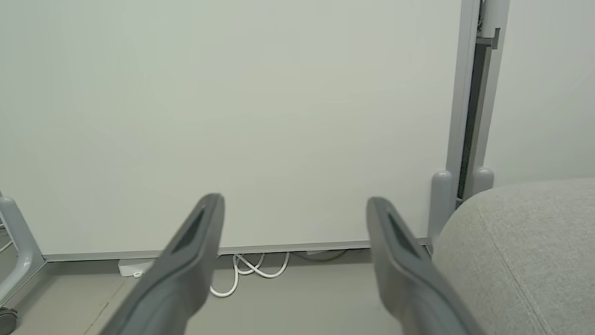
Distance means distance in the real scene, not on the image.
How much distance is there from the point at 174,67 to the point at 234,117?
138 mm

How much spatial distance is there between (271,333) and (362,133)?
429 millimetres

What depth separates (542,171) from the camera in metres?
0.72

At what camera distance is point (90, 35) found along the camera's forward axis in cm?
64.8

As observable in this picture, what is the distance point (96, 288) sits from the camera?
855 millimetres

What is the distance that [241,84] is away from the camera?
671 millimetres

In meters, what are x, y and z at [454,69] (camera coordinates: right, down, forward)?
(0.275, -0.172, 0.643)

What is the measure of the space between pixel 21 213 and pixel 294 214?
632 mm

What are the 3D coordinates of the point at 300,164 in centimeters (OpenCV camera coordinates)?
(0.6, -0.6, 73.2)

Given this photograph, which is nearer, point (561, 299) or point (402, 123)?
point (561, 299)

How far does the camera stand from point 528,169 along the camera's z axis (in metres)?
0.71

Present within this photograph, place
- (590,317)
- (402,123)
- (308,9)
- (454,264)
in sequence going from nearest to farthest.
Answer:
(590,317)
(454,264)
(308,9)
(402,123)

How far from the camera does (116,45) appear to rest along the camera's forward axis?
2.144ft

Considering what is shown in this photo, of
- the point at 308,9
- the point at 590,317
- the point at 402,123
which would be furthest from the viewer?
the point at 402,123

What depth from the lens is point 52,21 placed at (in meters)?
0.64

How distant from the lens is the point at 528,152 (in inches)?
27.57

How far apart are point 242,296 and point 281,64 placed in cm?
50.0

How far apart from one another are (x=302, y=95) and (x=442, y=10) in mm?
271

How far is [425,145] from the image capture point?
2.312ft

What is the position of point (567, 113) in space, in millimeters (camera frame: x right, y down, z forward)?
(499, -100, 663)

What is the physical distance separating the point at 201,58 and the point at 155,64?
8.8cm

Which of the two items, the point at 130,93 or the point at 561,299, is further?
the point at 130,93

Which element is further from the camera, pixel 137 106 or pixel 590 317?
pixel 137 106
